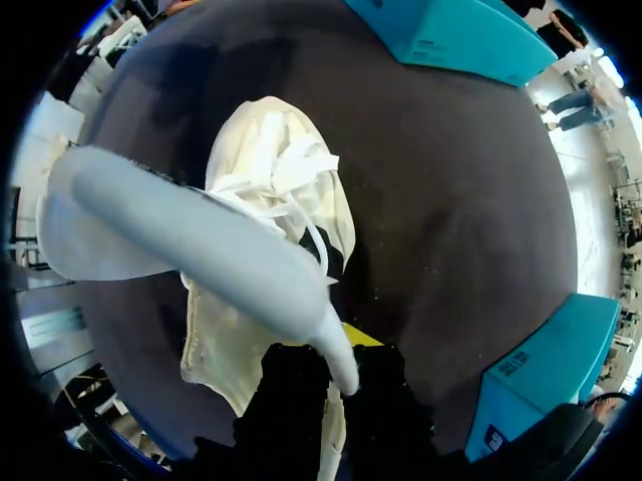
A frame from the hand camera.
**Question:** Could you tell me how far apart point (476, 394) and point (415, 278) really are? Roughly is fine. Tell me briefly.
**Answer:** They're about 22 cm apart.

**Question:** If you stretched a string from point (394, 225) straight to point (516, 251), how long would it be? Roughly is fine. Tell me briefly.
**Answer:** Looks like 17 cm.

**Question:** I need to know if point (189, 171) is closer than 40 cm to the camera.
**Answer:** Yes.

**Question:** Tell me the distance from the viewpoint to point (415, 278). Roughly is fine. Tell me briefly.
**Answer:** Depth: 18 cm.

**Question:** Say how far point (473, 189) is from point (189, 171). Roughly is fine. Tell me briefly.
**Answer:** 30 cm or so.

